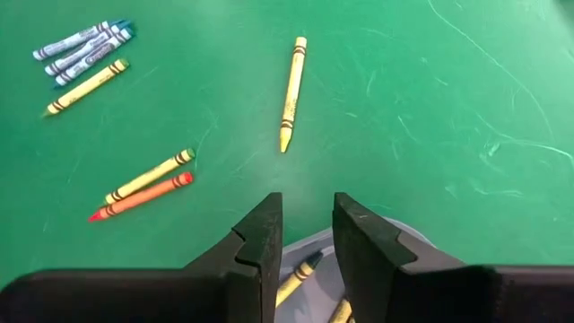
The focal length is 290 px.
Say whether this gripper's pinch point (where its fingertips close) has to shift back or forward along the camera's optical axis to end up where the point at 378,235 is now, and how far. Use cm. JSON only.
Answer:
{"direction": "back", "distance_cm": 3.6}

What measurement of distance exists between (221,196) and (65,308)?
0.19 metres

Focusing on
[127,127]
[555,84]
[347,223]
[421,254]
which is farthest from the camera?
[127,127]

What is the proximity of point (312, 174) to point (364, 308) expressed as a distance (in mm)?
143

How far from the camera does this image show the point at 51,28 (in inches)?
10.91

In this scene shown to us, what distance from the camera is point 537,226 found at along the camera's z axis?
190 millimetres

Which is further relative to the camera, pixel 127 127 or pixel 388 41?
pixel 127 127

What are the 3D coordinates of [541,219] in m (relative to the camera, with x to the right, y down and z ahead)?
(0.170, 0.040, 0.191)

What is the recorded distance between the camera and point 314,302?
20.1 centimetres

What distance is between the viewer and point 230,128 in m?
0.23

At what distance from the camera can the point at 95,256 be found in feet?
0.77

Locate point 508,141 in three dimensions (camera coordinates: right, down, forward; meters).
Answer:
(0.157, -0.013, 0.201)

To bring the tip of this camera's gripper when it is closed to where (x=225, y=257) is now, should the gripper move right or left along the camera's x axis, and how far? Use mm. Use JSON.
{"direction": "left", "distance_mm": 23}

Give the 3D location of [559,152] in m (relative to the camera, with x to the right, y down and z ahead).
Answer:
(0.186, -0.004, 0.195)

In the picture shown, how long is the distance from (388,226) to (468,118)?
17.2cm

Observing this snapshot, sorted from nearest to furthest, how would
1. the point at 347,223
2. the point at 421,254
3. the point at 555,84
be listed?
the point at 421,254 → the point at 347,223 → the point at 555,84

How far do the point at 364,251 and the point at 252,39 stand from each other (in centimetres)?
21.4

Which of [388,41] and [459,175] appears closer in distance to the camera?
[459,175]

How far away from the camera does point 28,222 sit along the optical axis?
0.25m

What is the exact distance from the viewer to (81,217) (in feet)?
0.79

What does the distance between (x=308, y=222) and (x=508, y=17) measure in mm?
212

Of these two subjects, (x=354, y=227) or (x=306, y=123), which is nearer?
(x=354, y=227)

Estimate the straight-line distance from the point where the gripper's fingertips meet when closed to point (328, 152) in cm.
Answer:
11.4

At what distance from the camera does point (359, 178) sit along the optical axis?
213 mm

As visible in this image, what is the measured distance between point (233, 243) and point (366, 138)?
6.65 inches

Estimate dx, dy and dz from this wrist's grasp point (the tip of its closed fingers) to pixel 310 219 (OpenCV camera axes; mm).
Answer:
(9, 25, 104)

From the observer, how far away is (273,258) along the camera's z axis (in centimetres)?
7.3
